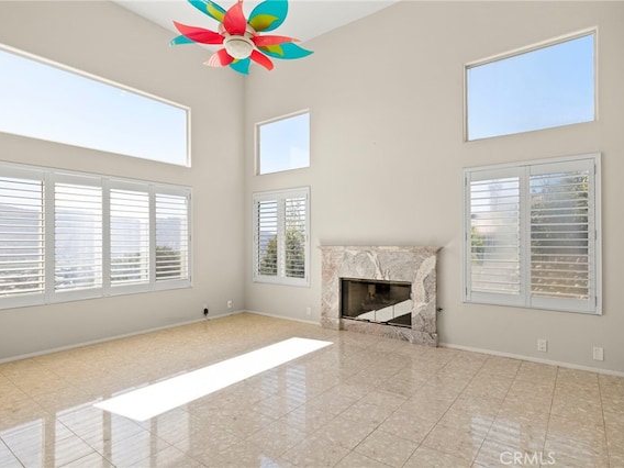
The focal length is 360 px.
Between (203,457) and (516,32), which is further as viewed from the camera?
(516,32)

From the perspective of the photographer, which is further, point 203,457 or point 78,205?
point 78,205

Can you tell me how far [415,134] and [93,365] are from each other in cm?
473

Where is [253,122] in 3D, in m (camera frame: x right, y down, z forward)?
(-1.08, -2.05, 6.67)

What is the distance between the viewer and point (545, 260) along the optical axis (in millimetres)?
3904

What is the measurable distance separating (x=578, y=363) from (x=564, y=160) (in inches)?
83.1

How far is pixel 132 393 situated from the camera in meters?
3.21

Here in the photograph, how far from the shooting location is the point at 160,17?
17.4 ft

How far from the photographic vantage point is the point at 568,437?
2464mm

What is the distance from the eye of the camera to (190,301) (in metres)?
5.91

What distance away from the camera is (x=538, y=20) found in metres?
4.03

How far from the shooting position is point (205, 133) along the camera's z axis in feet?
20.3

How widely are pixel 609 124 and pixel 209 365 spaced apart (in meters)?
4.81

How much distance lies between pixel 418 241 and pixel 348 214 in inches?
45.2

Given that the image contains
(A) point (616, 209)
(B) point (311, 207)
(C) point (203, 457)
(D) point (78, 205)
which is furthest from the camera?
(B) point (311, 207)

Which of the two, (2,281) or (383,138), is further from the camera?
(383,138)

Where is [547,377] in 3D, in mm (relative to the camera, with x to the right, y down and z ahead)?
(2303, 1399, 3532)

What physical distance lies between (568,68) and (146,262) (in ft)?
19.1

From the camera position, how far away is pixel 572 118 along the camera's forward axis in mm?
3847

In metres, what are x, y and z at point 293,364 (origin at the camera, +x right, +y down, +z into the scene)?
(-0.20, 1.41, 3.95)

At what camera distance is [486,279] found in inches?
168

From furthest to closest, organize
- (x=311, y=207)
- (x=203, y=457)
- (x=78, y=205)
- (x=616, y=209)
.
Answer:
(x=311, y=207), (x=78, y=205), (x=616, y=209), (x=203, y=457)

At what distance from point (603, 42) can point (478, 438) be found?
157 inches
